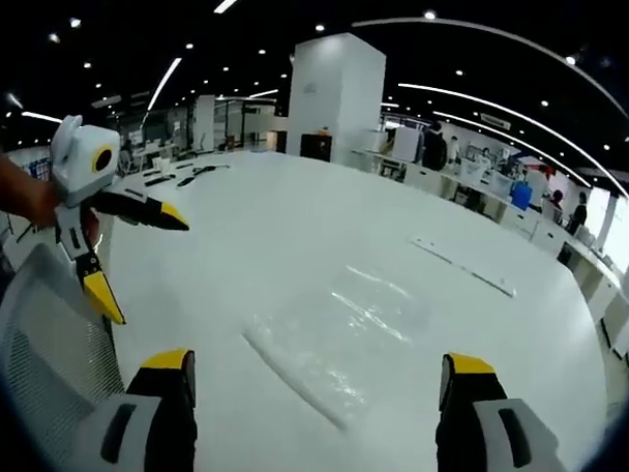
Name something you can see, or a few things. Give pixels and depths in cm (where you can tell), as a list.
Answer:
- broad white pillar (336, 89): 224.1 cm
- dark ceiling (294, 16)
- white mesh chair (47, 347)

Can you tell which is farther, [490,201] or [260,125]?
[260,125]

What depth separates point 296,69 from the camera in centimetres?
249.3

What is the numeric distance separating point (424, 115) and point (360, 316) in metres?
6.40

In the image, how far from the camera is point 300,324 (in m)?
0.25

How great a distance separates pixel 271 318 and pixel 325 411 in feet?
0.44

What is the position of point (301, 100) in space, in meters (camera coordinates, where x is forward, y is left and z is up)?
(2.581, 0.178, 1.855)

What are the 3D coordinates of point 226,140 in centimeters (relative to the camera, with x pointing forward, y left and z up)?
(545.5, 250.4, 276.2)

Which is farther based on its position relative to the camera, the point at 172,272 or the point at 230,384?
the point at 172,272

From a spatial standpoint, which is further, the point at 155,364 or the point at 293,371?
the point at 293,371

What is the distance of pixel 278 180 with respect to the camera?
33.66 inches

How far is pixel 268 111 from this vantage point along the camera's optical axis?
5631 mm

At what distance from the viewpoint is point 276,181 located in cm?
84.0

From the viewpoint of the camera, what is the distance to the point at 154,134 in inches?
168.79

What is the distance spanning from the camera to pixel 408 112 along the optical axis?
4.96m

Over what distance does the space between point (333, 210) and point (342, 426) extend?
0.53 m

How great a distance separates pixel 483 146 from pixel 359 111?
435.5 cm

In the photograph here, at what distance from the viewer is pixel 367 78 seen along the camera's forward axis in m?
2.42
